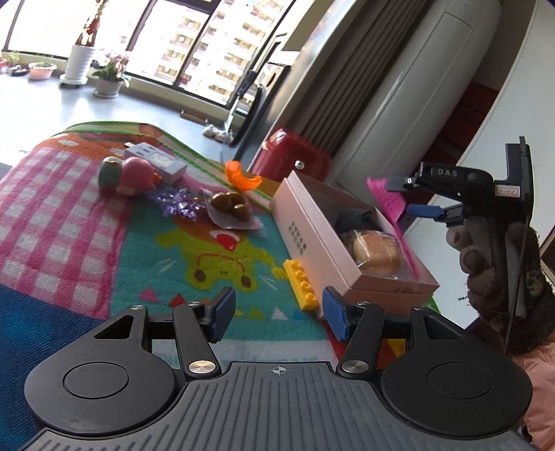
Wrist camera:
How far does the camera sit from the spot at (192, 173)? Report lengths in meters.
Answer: 0.353m
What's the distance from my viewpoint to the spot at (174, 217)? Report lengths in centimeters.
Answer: 25.9cm
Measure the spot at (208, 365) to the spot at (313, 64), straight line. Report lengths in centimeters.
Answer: 116.9cm
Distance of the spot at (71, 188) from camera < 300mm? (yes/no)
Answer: yes
